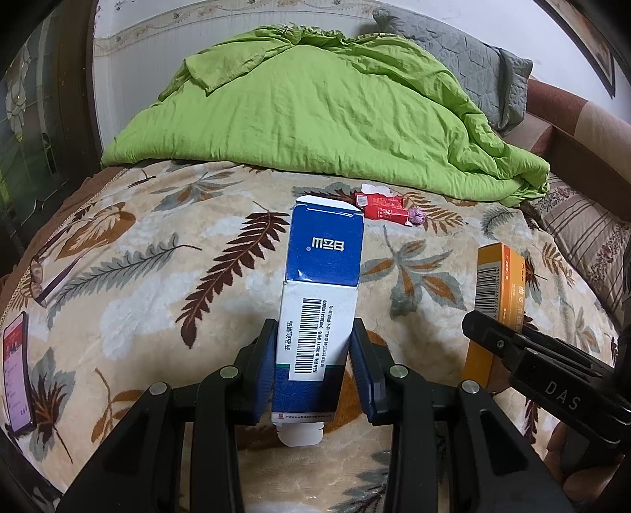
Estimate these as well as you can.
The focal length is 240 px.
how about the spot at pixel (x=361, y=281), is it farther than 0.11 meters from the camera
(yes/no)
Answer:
Yes
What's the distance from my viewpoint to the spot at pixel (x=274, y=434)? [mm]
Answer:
138 millimeters
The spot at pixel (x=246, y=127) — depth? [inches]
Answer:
17.5 inches
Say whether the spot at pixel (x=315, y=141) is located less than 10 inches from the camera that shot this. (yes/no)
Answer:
No
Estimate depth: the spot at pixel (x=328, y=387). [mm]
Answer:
107 millimeters
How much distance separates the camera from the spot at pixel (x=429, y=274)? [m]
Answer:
0.288 meters
